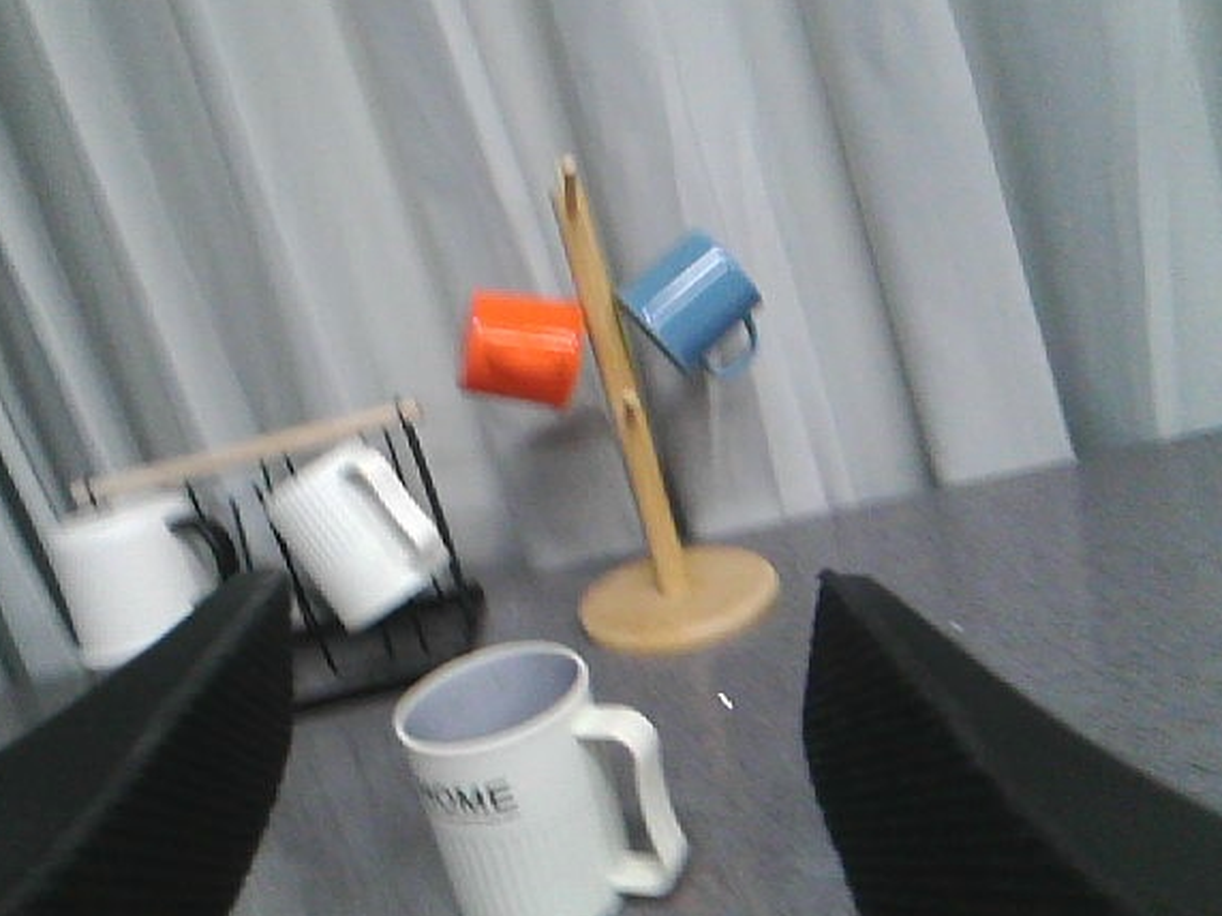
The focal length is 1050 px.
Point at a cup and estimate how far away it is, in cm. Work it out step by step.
Position in the image: (546, 837)
Endpoints: (433, 828), (658, 745)
Size in the image = √((658 − 433)² + (828 − 745)²) = 240 px
Real size ≈ 9.8 cm
Depth = focal length × real size ÷ size in the image = 1050 × 9.8 ÷ 240 = 42.9 cm
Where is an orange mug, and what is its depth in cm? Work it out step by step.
Position in the image: (523, 339)
Endpoints: (464, 340), (581, 355)
Size in the image = √((581 − 464)² + (355 − 340)²) = 118 px
Real size ≈ 7.6 cm
Depth = focal length × real size ÷ size in the image = 1050 × 7.6 ÷ 118 = 67.6 cm
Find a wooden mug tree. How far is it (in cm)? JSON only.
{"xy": [679, 600], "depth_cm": 69.2}
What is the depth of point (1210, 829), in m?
0.069
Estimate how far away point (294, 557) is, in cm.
69.0
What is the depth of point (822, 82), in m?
0.738
